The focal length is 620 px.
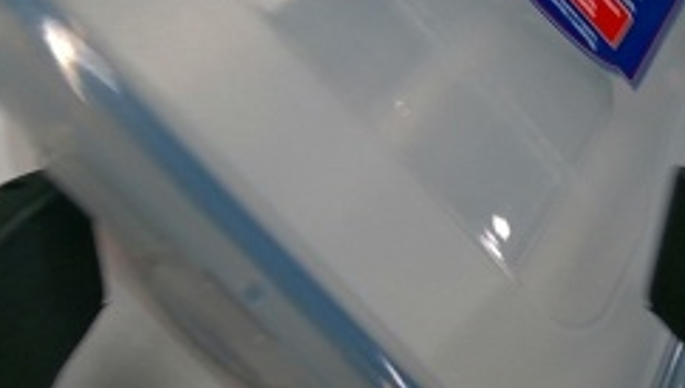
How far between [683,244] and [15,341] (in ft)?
0.286

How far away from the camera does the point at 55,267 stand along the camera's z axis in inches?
3.16

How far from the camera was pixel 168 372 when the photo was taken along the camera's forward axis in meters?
0.134

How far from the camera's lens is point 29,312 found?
7.4cm

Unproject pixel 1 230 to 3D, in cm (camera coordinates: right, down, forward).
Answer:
(-4.0, 0.4, 7.1)

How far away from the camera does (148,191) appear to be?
0.083m

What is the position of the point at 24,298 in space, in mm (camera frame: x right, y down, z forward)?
(-39, 13, 73)

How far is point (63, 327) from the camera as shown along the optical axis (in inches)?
3.20

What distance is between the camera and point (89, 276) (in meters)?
0.088

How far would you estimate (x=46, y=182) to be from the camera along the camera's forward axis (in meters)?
0.084

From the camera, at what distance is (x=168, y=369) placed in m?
0.134

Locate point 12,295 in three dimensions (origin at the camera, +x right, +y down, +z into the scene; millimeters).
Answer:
(-39, 12, 71)

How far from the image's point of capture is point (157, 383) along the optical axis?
132 millimetres

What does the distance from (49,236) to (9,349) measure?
15mm
